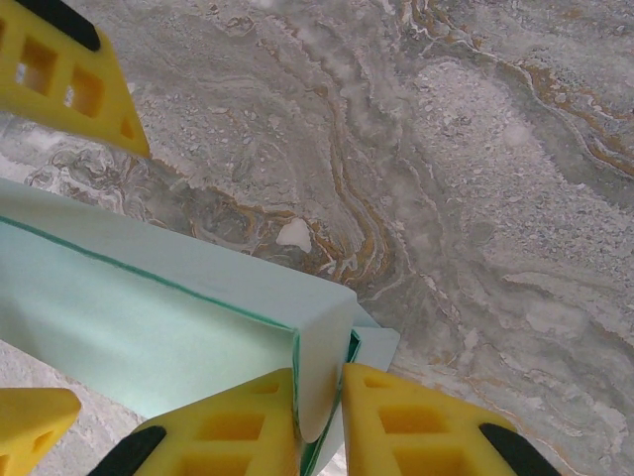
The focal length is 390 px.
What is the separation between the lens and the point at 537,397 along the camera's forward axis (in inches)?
6.63

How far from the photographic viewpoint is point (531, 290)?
0.588 ft

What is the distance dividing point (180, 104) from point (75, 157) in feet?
0.30

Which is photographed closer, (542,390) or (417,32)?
(542,390)

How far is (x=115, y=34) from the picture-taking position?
0.994 ft

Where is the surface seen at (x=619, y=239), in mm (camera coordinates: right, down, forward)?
(137, 0, 174)

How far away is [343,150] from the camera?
8.79 inches

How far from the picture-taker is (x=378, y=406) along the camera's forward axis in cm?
7.0

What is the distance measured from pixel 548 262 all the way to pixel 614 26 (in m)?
0.13

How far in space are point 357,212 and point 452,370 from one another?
9.2cm

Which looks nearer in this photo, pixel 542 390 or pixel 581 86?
pixel 542 390

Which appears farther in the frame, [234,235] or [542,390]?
[234,235]

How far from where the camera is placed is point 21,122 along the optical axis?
309 millimetres

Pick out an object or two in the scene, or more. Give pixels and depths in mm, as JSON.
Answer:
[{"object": "box", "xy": [149, 327], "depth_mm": 108}]

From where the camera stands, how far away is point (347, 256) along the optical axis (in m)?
0.21

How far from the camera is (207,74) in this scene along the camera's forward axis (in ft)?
0.87

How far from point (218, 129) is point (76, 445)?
210mm

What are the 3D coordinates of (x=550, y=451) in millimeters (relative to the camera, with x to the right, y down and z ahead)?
(98, 90, 163)
